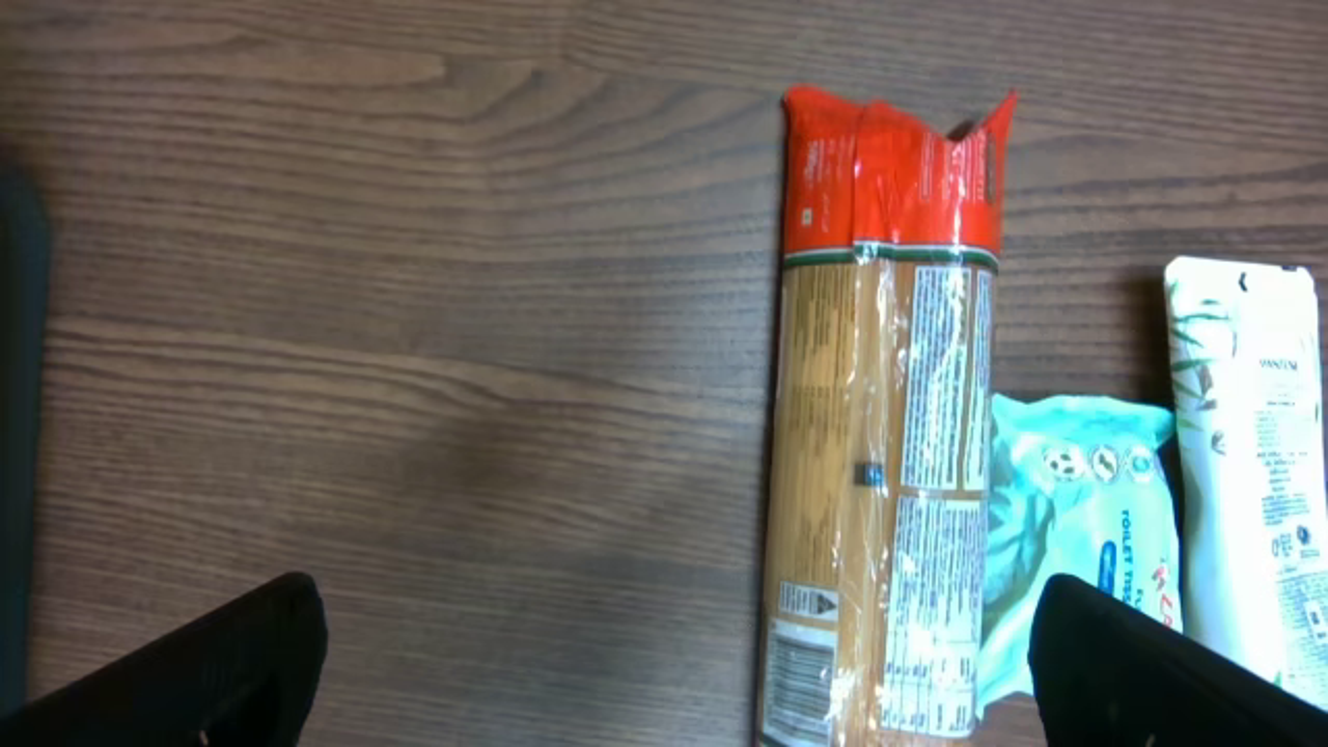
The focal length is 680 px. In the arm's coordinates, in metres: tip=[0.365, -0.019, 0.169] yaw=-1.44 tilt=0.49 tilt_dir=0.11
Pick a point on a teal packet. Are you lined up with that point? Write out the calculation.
Teal packet: at (1082, 519)
Spot straight below the gripper: (661, 472)
Gap right in the image ≈ 0.153 m
Gap up in the image ≈ -0.013 m
Image right, in the arm's axes = (cos(yaw), sin(yaw)) = (cos(-1.44), sin(-1.44)) = (0.130, -0.991)
Image up, in the arm's axes = (-sin(yaw), cos(yaw)) = (0.991, 0.130)
Move = gap right × image right + gap up × image up = 0.153 × (0.130, -0.991) + (-0.013) × (0.991, 0.130) = (0.007, -0.153) m
New position = tip + move = (0.365, -0.019) + (0.007, -0.153) = (0.372, -0.172) m
Length of the move = √(0.007² + (-0.153)²) = 0.153 m
Lined up (within 0.02 m)? 0.153 ≥ 0.02, so no
